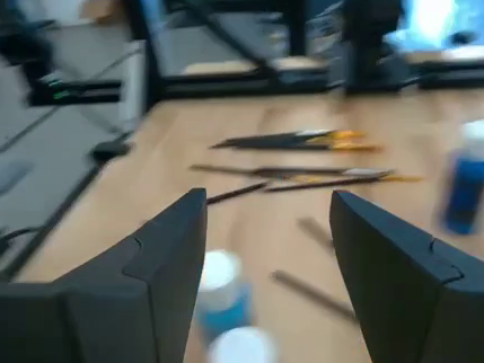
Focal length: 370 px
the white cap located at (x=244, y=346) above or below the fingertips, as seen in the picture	Below.
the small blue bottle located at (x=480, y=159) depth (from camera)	28.0 cm.
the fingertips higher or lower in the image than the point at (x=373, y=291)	Higher.
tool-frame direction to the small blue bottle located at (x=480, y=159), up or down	Down.
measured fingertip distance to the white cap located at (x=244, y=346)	8.1 cm.
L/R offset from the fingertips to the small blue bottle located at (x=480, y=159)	Right 17.4 cm.
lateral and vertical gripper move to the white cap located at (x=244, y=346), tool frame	Left 0.9 cm and down 7.6 cm.
